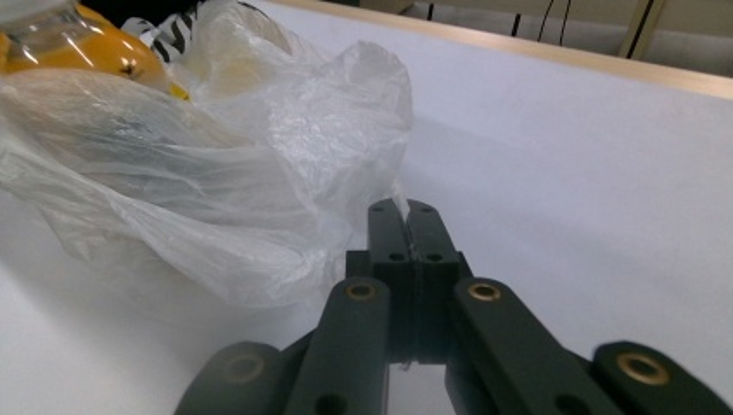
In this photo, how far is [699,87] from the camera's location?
30.7 cm

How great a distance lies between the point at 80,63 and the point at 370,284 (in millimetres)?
142

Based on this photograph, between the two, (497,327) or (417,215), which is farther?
(417,215)

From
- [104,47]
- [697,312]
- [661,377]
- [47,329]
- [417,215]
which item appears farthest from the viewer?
[47,329]

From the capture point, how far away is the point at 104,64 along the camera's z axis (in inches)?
5.68

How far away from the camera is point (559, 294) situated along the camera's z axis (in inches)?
7.84

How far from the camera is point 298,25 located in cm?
48.4

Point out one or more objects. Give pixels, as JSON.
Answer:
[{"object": "plastic bag", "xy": [260, 163]}]

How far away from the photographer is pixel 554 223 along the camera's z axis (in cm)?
22.9

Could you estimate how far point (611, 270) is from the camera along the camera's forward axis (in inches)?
8.02

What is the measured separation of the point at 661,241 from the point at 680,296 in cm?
3.4

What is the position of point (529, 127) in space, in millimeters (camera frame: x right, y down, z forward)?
(126, -62, 289)

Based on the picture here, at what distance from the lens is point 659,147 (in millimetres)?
256

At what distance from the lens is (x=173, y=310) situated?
0.223 meters

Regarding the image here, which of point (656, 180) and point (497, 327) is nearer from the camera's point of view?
point (497, 327)

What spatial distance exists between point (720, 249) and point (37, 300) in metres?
0.409

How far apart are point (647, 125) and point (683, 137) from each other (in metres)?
0.023

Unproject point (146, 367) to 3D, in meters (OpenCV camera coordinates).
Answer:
(-0.119, 0.087, 0.203)
